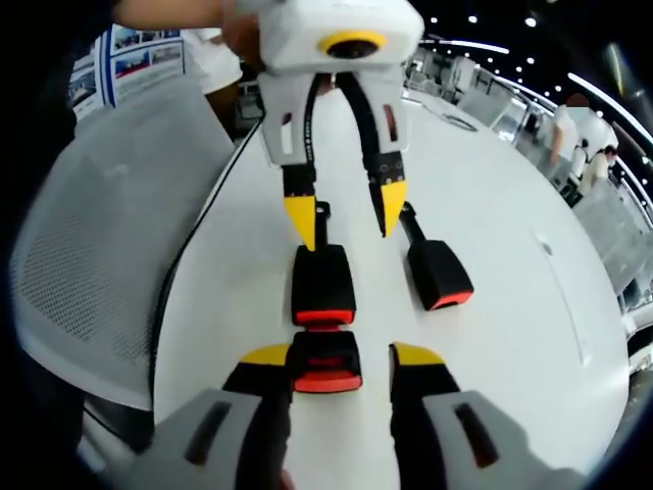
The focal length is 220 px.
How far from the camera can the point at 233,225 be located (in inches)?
9.14

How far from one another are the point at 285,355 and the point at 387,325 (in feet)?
0.368

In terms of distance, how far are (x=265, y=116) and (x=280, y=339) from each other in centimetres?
16.4

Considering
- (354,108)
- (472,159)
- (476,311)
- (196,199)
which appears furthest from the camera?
(472,159)

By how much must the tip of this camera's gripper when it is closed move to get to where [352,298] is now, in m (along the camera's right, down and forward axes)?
(0.010, -0.025, 0.033)

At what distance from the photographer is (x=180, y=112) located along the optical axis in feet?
0.665

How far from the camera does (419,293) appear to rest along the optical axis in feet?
0.624

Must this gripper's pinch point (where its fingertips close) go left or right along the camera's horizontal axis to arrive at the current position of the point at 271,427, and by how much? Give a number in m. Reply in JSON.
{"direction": "left", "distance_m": 0.023}

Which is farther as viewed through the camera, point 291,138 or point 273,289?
point 273,289

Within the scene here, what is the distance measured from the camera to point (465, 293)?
0.168 meters

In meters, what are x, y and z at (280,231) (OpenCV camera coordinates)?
(-0.059, -0.020, 0.232)

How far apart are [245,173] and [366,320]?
0.271 m

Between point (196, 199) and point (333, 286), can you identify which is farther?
point (196, 199)

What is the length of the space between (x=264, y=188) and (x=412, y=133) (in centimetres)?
43.2

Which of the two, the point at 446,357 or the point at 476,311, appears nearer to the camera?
the point at 446,357

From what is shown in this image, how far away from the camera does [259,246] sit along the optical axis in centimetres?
21.7

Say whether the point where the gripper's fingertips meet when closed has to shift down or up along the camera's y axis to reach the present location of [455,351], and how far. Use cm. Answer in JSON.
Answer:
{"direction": "down", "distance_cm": 3.4}

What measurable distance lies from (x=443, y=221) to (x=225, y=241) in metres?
0.278

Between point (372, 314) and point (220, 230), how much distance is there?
0.189 m

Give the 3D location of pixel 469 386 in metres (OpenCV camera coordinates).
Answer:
(0.126, 0.126, 0.139)

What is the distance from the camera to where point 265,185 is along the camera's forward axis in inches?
11.10

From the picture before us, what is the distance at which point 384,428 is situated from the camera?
0.121 meters

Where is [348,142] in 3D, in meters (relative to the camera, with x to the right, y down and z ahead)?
(0.030, -0.212, 0.391)

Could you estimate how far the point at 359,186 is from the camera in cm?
29.7

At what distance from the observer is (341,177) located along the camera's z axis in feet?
1.007

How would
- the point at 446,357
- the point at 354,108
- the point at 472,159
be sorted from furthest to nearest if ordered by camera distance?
the point at 472,159
the point at 446,357
the point at 354,108

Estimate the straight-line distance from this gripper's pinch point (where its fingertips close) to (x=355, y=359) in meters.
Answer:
0.018
